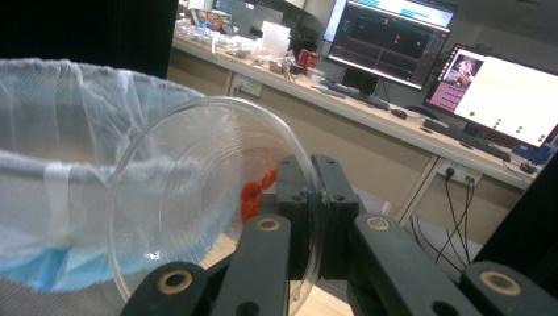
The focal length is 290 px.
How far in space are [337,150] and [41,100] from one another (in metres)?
1.370

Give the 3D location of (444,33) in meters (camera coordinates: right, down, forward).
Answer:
(0.897, -0.673, 1.538)

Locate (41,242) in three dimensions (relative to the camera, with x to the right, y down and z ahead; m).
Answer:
(-0.142, 0.051, 0.171)

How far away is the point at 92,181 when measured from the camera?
6.35 inches

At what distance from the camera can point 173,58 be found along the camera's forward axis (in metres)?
1.715

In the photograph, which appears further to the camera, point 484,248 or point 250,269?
point 484,248

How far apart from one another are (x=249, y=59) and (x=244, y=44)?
0.167 m

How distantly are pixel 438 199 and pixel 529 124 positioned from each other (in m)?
0.665

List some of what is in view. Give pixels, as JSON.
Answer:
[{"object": "clear thin plastic bowl", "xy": [196, 198]}]

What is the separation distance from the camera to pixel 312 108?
1.513 m

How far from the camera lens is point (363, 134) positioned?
57.51 inches

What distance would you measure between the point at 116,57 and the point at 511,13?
10.808ft

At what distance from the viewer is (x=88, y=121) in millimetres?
328

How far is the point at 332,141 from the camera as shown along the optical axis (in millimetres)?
1536

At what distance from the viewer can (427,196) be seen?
1.451m

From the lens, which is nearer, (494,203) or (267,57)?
(494,203)

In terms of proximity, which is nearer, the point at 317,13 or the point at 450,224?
the point at 450,224

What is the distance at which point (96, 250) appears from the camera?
0.187 m
